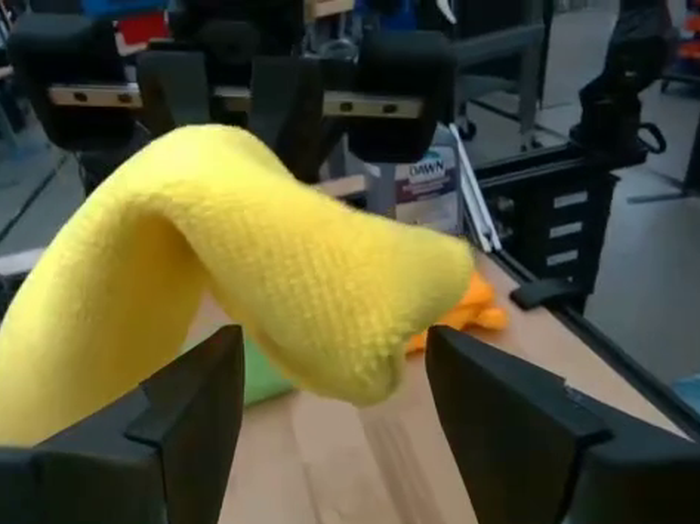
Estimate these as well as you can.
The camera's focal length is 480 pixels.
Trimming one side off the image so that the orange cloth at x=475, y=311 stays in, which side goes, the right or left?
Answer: left
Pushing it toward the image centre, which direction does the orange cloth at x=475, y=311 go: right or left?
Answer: left
